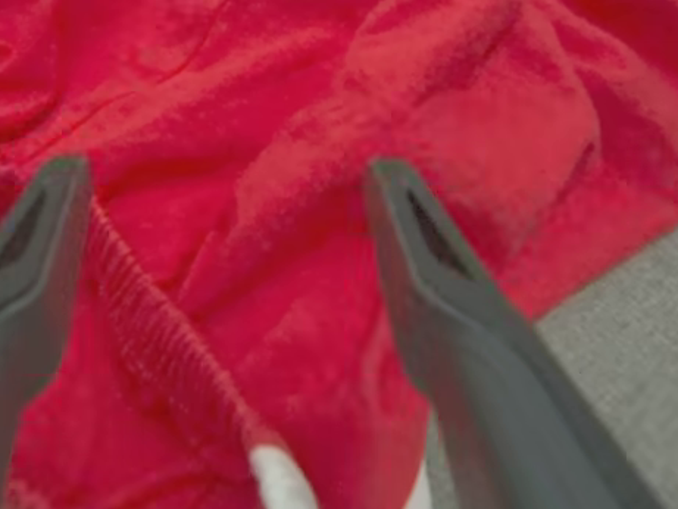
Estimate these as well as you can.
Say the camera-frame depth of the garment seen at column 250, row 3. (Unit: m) 0.184
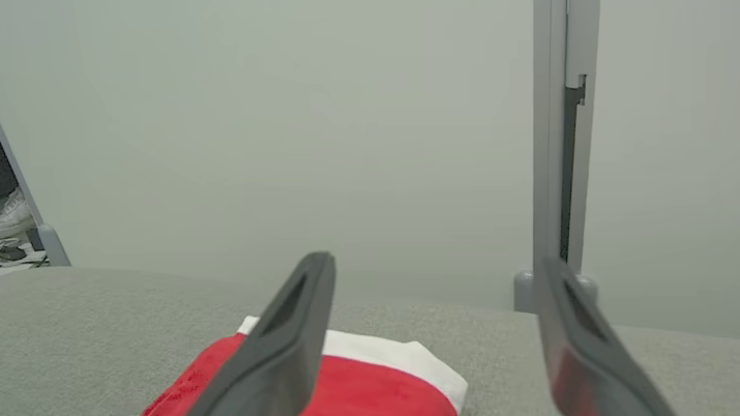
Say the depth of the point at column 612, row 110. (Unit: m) 0.548
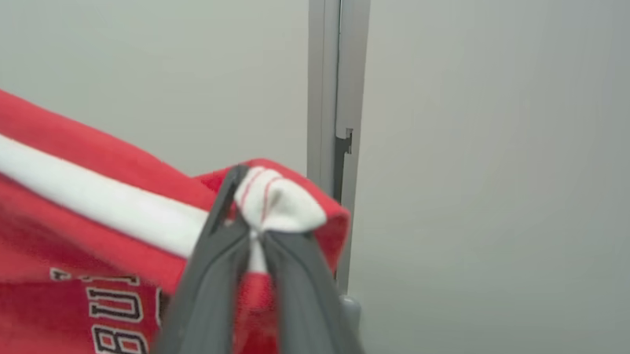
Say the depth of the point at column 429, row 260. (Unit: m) 0.551
